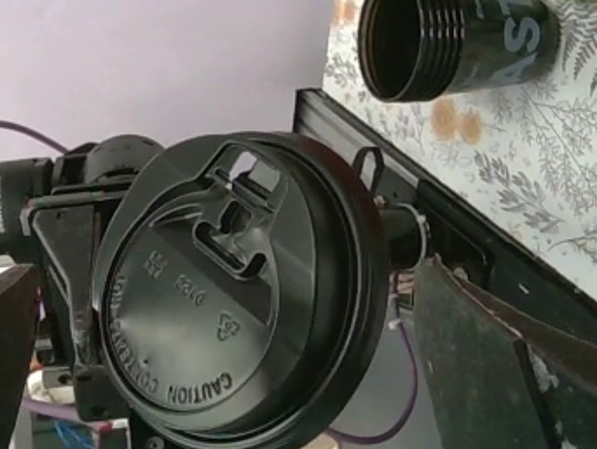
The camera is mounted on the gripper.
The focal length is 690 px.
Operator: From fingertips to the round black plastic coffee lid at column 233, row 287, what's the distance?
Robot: around 29 mm
